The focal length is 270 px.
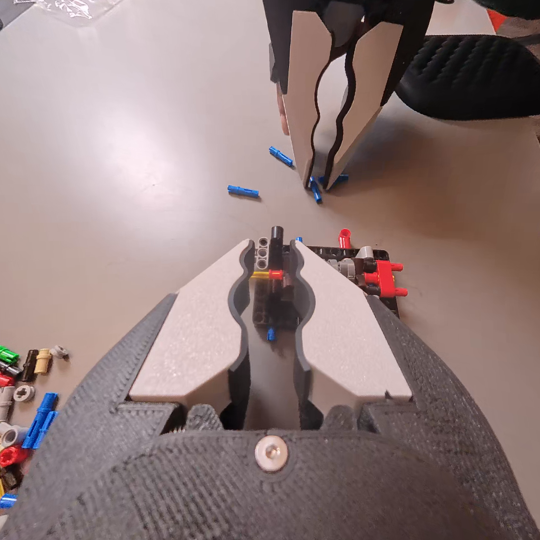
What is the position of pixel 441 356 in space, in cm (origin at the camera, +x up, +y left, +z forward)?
(-5.3, -10.5, 16.5)

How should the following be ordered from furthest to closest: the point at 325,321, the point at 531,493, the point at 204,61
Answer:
the point at 204,61, the point at 531,493, the point at 325,321

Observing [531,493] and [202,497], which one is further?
[531,493]

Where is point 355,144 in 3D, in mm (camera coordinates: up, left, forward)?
(89, -61, 191)

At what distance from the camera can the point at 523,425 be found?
15.0 cm

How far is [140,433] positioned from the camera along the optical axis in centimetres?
5.7

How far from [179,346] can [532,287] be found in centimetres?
24.0

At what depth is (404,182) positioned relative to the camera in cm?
22.8

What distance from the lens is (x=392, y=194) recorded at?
8.72 inches

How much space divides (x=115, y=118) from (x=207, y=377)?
0.265 metres

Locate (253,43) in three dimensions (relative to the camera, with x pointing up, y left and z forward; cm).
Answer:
(26.2, 1.9, 31.1)

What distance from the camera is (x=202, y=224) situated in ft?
0.647

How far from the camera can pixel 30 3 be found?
1.040 ft

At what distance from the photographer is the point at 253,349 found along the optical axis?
0.525 feet

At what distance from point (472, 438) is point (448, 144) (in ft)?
0.923

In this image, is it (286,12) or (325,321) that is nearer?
(325,321)

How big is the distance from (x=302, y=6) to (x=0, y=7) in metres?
0.391

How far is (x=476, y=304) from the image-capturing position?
0.595 ft

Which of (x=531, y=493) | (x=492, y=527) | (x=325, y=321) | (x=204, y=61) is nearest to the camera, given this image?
(x=492, y=527)

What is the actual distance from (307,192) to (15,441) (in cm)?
22.5

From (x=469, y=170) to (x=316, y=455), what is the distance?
283 millimetres

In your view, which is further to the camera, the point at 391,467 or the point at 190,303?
the point at 190,303

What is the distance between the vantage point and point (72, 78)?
0.261m
